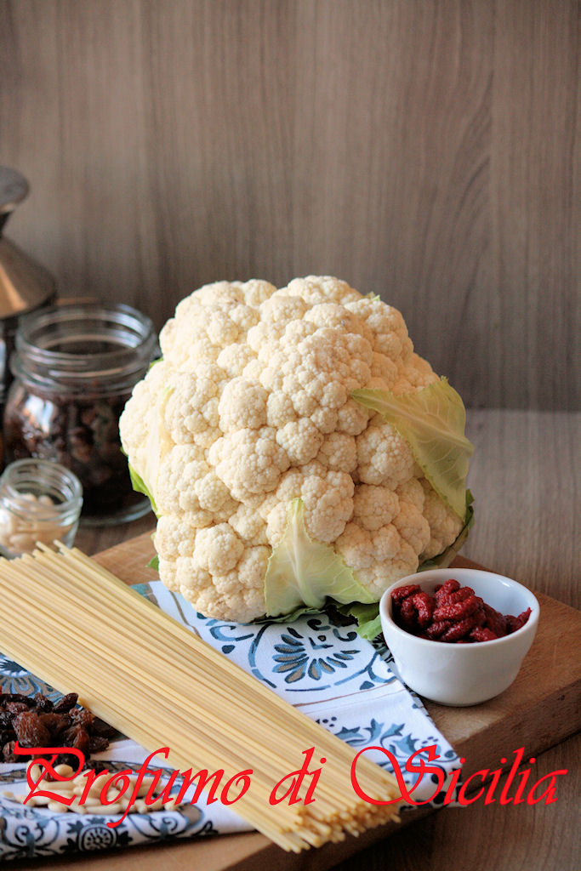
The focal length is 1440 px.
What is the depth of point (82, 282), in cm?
103.4
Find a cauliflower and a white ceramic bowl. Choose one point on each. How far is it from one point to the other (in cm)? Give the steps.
Cauliflower: at (294, 448), depth: about 70.1 cm
White ceramic bowl: at (469, 659), depth: about 64.4 cm
Difference in the image plane: about 12.2 cm
Depth difference = 70.1 - 64.4 = 5.7 cm
Straight-line distance = sqrt(difference in the image plane^2 + depth difference^2) = sqrt(12.2^2 + 5.7^2) = 13.5 cm
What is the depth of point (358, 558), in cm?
70.6
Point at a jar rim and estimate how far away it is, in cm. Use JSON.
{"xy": [85, 332], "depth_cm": 95.0}
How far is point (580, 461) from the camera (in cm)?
93.4
